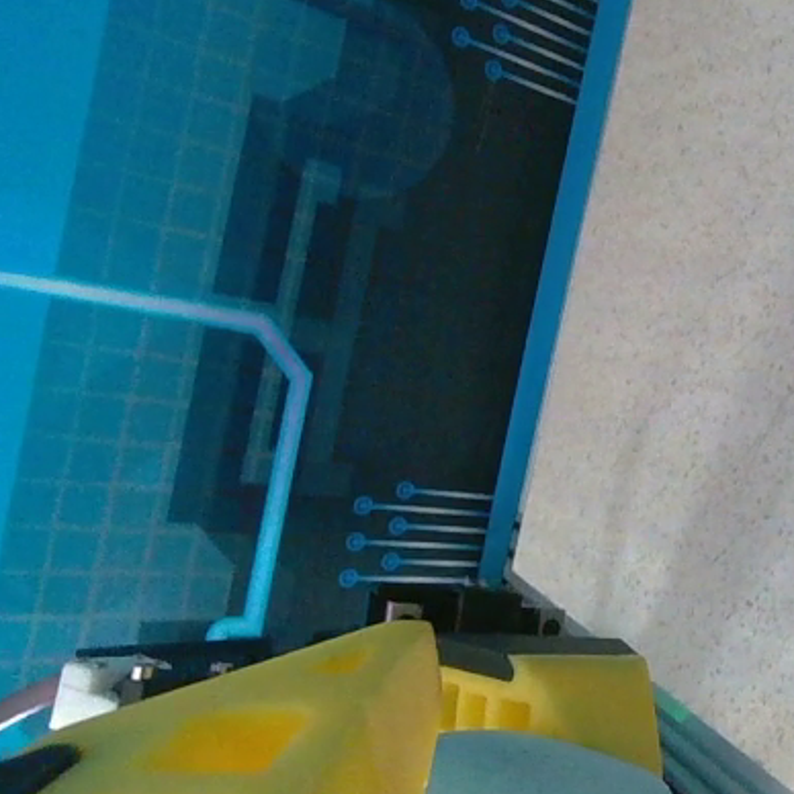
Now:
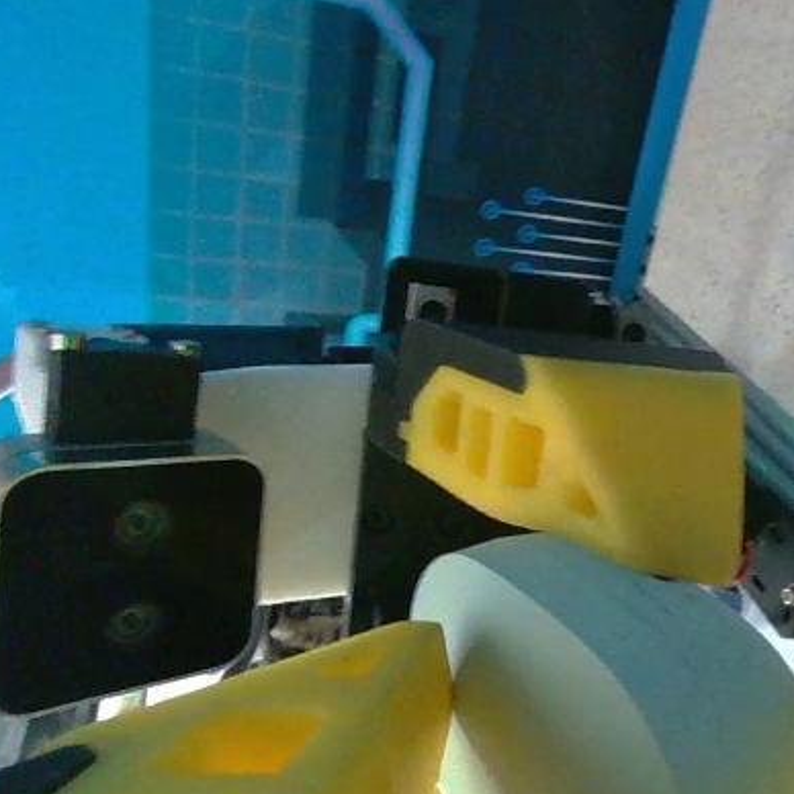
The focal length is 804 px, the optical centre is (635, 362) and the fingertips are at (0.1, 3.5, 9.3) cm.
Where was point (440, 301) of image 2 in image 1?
[411, 615]
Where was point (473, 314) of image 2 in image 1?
[441, 623]
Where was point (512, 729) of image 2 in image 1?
out of view
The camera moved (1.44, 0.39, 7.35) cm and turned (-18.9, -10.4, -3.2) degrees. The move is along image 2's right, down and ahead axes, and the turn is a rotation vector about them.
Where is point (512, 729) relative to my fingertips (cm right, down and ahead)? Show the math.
In image 1: out of view, so can't triangulate
Estimated depth ≈ 8.4 cm
Right of the camera = (x - centre x) * depth / focal length = (512 - 635) * 8.4 / 804 = -1.3 cm
Down from the camera = (y - centre y) * depth / focal length = (729 - 362) * 8.4 / 804 = 3.8 cm
From the fingertips = (right, down, depth) - fingertips = (-1.3, 3.8, 8.4) - (0.1, 3.5, 9.3) = (-1.4, 0.3, -0.9) cm
Would closing now pinch that exact spot? yes
